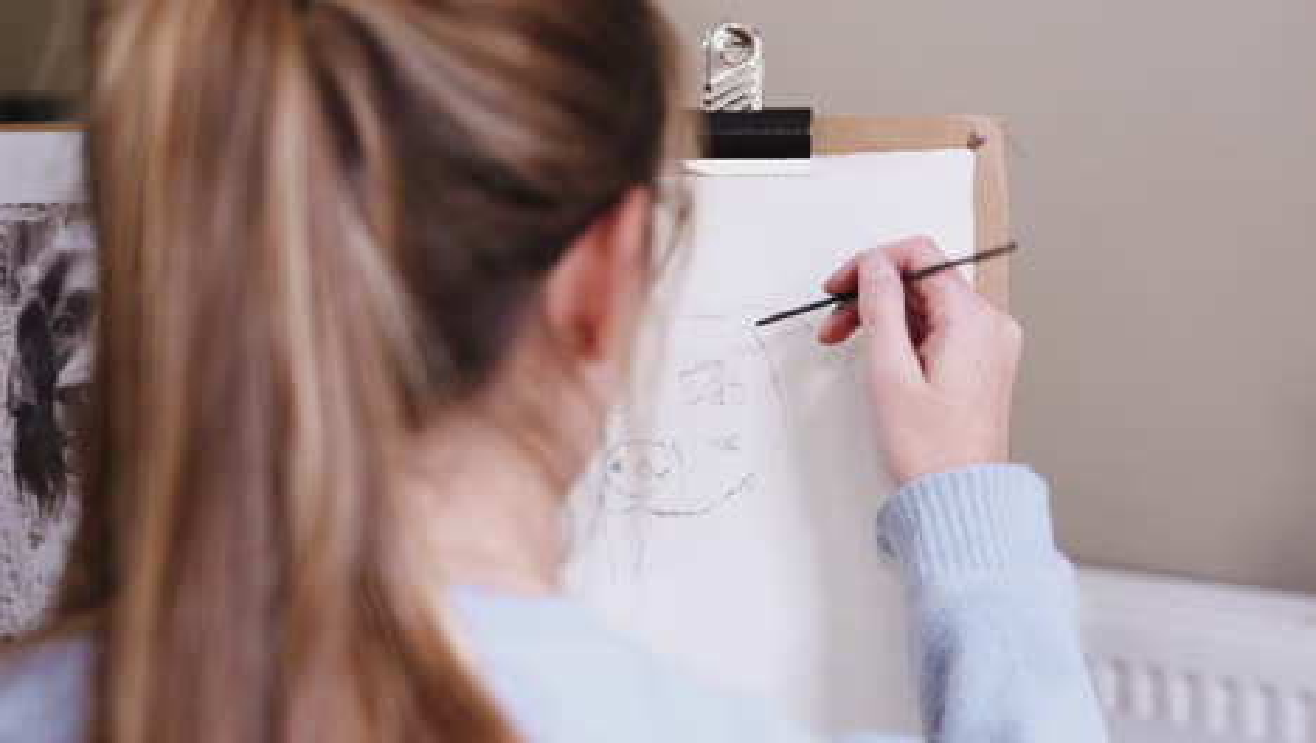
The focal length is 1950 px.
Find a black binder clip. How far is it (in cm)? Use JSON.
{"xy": [746, 113], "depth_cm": 110.9}
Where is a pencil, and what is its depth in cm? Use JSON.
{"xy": [904, 280], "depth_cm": 107.3}
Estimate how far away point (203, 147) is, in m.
0.764
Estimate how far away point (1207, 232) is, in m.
1.310
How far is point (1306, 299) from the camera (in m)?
1.293
